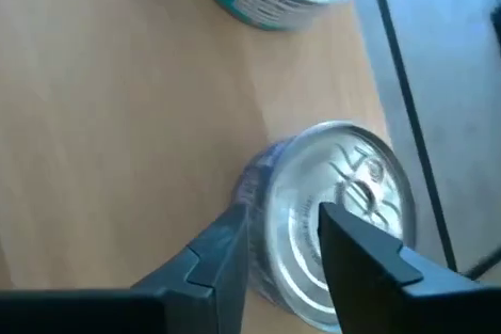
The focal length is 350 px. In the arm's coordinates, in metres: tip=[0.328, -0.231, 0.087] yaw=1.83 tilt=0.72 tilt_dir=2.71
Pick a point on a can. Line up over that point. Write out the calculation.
Can: pixel (333, 165)
Where the gripper would land: (257, 217)
Gap right in the image ~ 0.037 m
Gap up in the image ~ 0.021 m
Image right, in the arm's axes = (cos(yaw), sin(yaw)) = (cos(1.83), sin(1.83)) = (-0.256, 0.967)
Image up, in the arm's axes = (-sin(yaw), cos(yaw)) = (-0.967, -0.256)
Move = gap right * image right + gap up * image up = 0.037 * (-0.256, 0.967) + 0.021 * (-0.967, -0.256) = (-0.030, 0.030) m
New position = tip + move = (0.328, -0.231) + (-0.030, 0.030) = (0.298, -0.201) m
Length of the move = sqrt((-0.030)**2 + 0.030**2) = 0.042 m
Lined up to begin with (within 0.02 m)? 0.042 >= 0.02, so no
